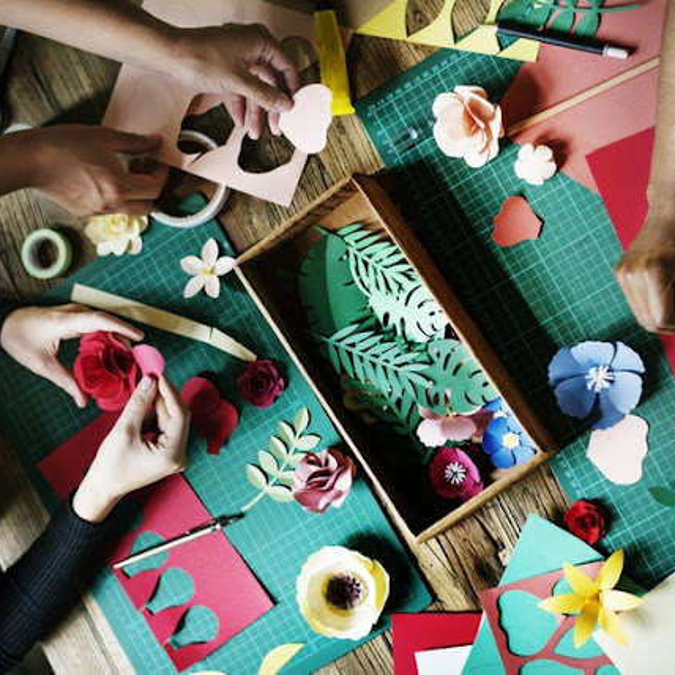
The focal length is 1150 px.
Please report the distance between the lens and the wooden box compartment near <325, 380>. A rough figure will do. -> That's 98 centimeters.
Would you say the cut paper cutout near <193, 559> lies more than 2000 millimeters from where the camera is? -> no
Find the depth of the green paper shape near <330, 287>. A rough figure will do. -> Roughly 98 centimeters from the viewpoint.
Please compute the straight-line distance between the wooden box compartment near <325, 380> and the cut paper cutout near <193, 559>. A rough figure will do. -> About 21 centimeters apart.
